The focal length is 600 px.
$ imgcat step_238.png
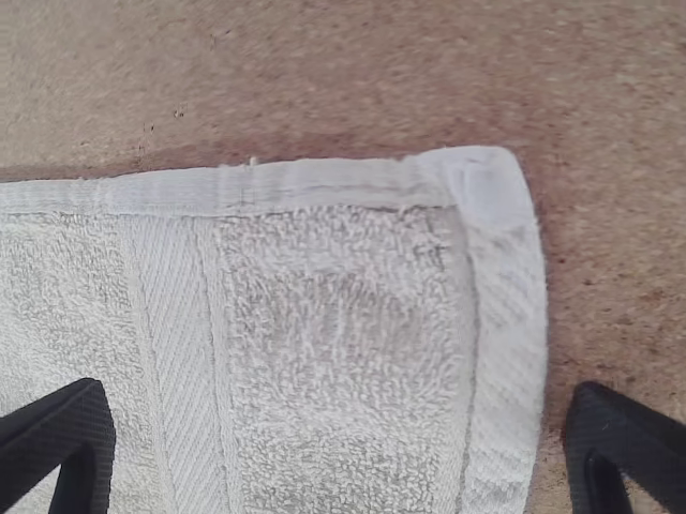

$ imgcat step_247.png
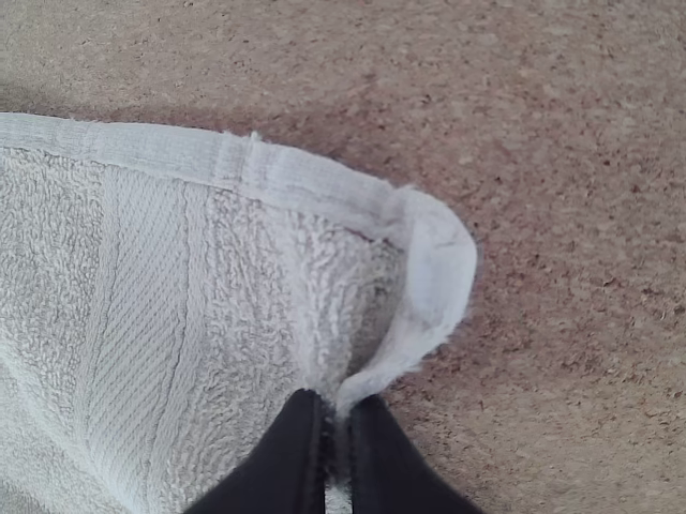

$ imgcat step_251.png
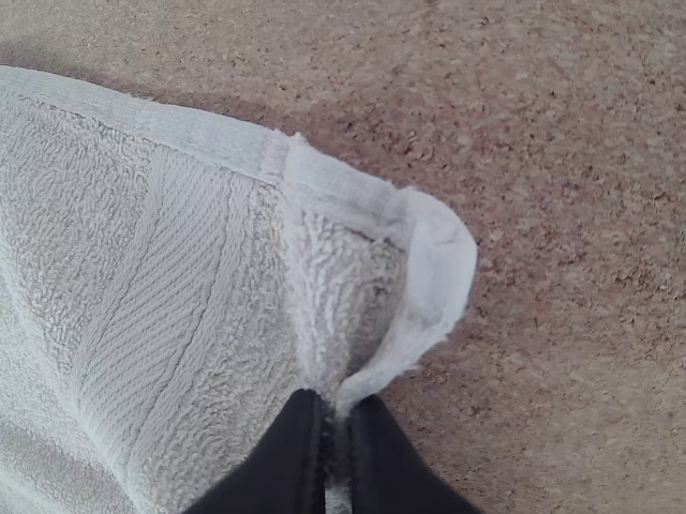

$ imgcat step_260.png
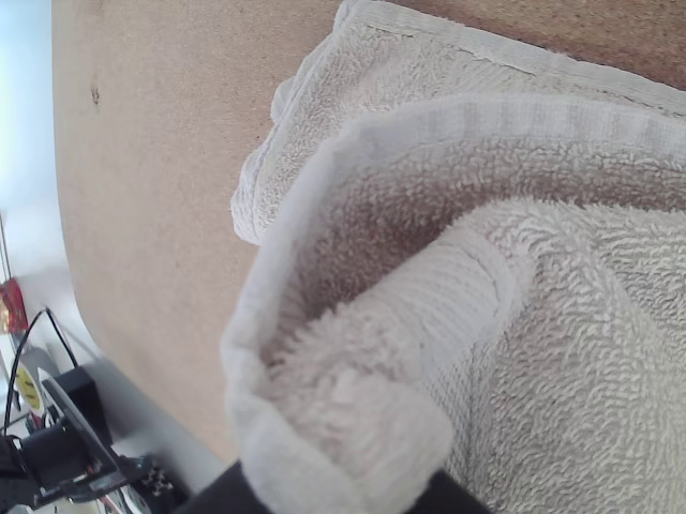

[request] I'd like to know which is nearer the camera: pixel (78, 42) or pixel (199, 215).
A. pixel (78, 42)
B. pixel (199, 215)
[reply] B
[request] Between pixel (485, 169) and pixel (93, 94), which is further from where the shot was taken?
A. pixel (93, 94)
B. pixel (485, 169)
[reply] A
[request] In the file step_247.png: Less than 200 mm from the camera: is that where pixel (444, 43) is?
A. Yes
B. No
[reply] A
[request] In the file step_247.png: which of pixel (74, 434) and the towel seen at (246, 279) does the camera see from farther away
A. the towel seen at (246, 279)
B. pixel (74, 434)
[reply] B
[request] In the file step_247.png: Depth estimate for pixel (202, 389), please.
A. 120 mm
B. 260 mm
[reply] A
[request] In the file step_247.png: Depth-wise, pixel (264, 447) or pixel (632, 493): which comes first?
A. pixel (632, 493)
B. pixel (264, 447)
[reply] B
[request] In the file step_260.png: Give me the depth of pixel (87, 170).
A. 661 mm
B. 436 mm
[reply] B
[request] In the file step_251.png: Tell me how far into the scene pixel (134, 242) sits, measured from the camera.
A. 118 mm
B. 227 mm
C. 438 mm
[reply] A
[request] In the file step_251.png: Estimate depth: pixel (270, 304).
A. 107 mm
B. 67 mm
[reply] A
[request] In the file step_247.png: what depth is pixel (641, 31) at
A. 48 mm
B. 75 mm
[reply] B
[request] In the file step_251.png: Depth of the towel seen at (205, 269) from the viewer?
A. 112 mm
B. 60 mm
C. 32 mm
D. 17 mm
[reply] A
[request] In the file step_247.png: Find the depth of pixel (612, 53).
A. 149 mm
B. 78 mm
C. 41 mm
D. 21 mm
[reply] B
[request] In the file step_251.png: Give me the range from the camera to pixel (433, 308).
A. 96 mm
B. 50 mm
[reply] A
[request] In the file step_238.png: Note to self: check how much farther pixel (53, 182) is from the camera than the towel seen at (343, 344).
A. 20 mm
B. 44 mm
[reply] A
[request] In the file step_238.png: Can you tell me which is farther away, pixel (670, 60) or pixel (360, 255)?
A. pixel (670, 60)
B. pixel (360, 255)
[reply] B
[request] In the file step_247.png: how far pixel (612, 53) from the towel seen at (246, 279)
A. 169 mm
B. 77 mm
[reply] B
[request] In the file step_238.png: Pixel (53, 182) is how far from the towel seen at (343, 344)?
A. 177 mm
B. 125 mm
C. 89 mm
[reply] C
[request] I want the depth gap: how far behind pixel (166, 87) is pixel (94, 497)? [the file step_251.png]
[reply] 25 mm
